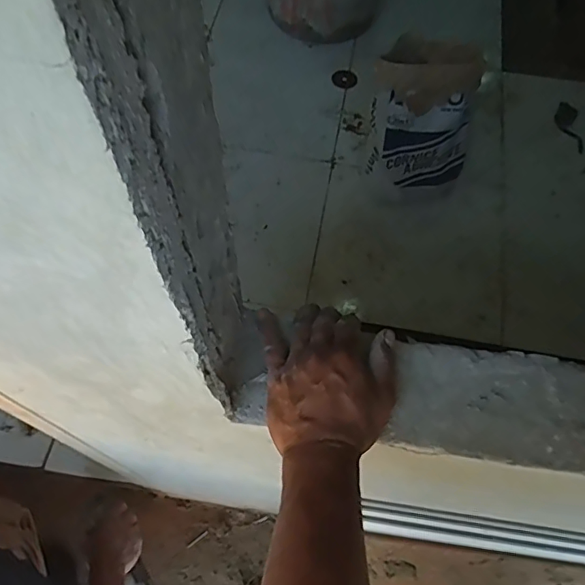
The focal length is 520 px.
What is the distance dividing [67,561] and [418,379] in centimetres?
103.8

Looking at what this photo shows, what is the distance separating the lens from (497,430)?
17.33 inches

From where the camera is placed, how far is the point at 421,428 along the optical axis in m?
0.439

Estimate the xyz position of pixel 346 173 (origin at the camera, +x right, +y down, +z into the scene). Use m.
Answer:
(0.164, -0.360, 1.586)

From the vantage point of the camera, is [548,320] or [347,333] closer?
[347,333]

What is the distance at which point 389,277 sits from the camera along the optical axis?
1.477 metres

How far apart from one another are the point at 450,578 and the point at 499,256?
947 mm

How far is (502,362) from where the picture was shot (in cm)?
46.7

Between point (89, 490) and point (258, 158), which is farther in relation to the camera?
point (258, 158)

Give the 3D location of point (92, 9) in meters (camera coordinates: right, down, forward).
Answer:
(-0.049, -0.070, 0.129)

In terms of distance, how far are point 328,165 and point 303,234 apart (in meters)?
0.253

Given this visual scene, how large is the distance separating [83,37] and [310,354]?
32.5 cm

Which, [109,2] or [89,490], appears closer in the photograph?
[109,2]

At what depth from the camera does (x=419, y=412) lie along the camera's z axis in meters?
0.441

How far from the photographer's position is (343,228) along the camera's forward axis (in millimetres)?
1482

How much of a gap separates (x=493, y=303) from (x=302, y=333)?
3.559 feet

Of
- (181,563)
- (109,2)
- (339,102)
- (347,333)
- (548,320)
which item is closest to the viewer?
(109,2)

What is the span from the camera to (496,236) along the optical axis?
151.2 centimetres

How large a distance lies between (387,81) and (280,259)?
0.543 meters

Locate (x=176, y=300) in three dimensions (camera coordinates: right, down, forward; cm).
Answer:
(-5.4, 0.4, 24.4)

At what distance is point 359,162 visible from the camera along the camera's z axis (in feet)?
5.216

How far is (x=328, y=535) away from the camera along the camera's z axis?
32.8 centimetres

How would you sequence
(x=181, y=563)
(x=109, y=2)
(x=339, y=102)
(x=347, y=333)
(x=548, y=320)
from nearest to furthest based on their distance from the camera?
(x=109, y=2), (x=347, y=333), (x=181, y=563), (x=548, y=320), (x=339, y=102)
